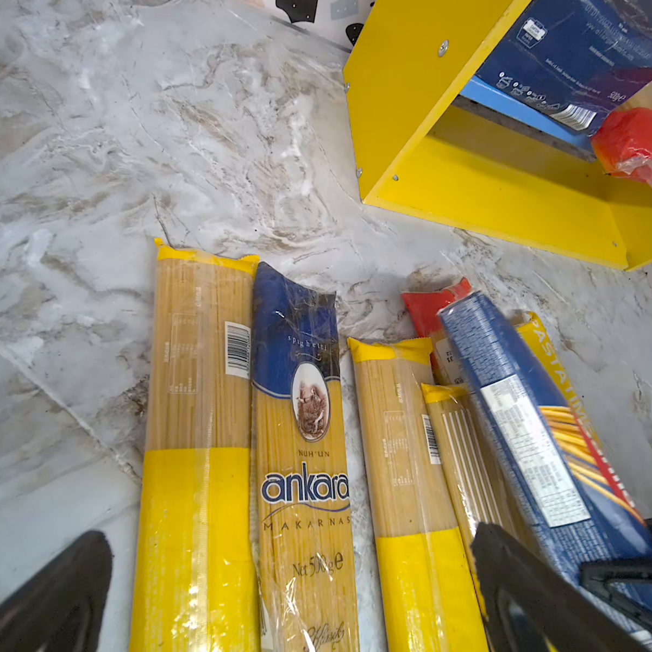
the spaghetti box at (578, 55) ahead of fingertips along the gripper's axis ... 26.4cm
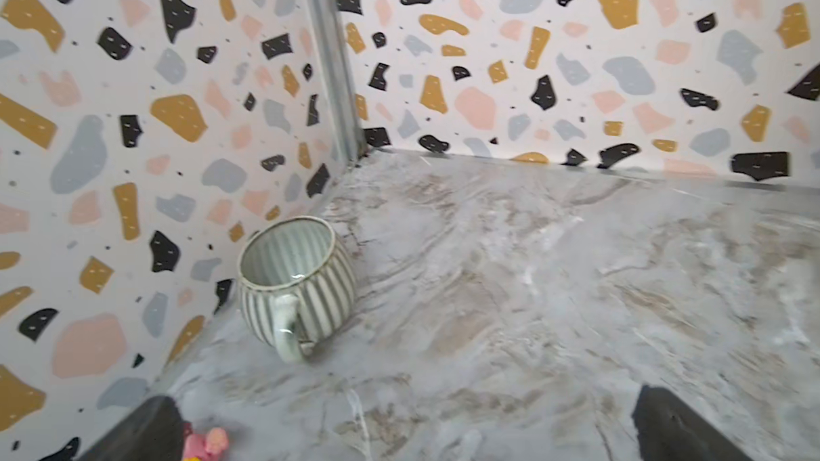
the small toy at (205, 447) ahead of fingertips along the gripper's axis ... 13.0cm
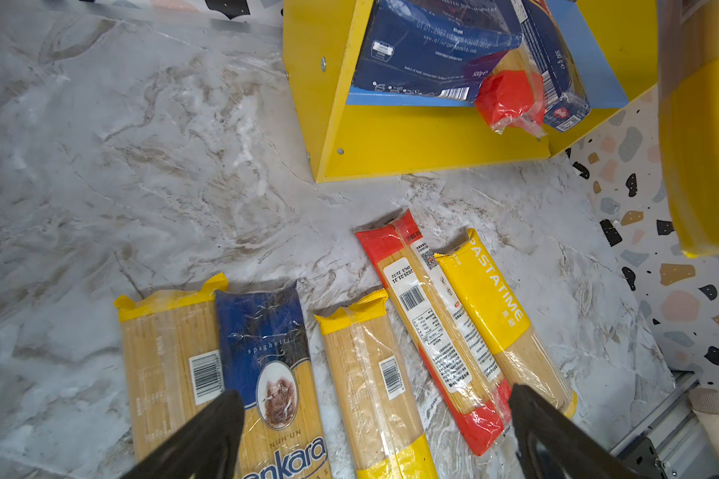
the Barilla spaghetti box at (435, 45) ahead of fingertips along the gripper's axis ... 19.5cm
